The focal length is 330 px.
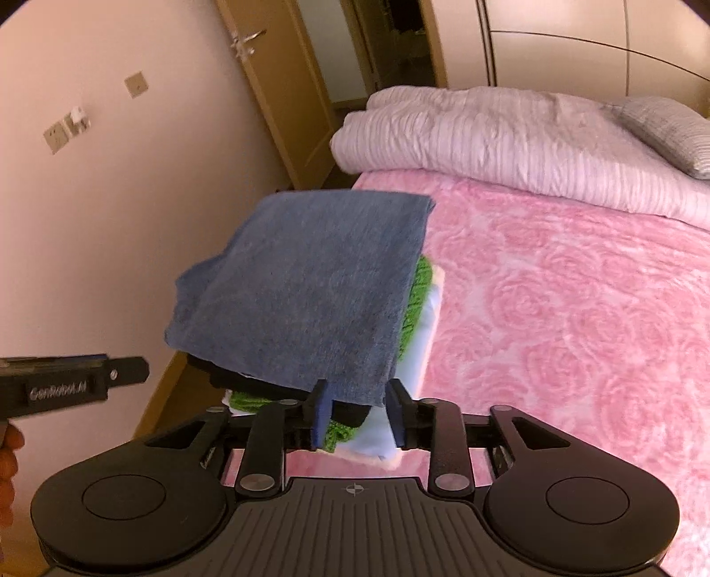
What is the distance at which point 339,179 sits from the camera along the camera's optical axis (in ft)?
6.064

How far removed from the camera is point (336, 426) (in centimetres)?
31.3

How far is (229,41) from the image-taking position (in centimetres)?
110.3

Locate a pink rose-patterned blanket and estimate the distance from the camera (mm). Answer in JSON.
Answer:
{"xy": [577, 311], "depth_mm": 465}

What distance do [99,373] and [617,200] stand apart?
2.861 ft

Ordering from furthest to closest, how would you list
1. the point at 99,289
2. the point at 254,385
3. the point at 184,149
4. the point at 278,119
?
1. the point at 278,119
2. the point at 184,149
3. the point at 99,289
4. the point at 254,385

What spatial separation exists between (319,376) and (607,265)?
0.580 metres

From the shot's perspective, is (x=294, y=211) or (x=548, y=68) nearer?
(x=294, y=211)

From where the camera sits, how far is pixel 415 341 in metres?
0.413

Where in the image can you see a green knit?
[415,298]

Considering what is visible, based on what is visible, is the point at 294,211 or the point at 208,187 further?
the point at 208,187

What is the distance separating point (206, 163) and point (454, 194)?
1.077 metres

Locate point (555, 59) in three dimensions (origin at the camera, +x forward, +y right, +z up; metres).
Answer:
(1.198, 1.114, 1.400)

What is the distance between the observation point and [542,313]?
1.572 ft

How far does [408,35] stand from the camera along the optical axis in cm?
285.9

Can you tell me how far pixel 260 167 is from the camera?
1.534 metres

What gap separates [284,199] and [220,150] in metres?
1.160

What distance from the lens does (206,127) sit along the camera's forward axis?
1.168 meters

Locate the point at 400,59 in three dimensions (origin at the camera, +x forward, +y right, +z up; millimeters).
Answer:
(2927, 488, 2810)
